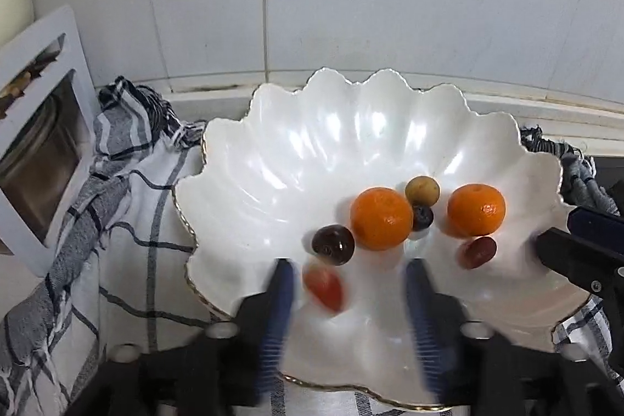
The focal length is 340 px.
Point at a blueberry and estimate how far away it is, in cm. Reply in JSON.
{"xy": [422, 218], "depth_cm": 25.6}
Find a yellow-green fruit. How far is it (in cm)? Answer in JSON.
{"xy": [422, 191], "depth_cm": 26.5}
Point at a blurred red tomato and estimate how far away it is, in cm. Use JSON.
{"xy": [324, 289], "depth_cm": 20.5}
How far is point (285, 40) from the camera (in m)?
0.296
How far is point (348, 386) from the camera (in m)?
0.128
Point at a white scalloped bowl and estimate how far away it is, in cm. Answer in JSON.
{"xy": [298, 160], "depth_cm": 28.0}
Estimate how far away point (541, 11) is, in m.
0.290
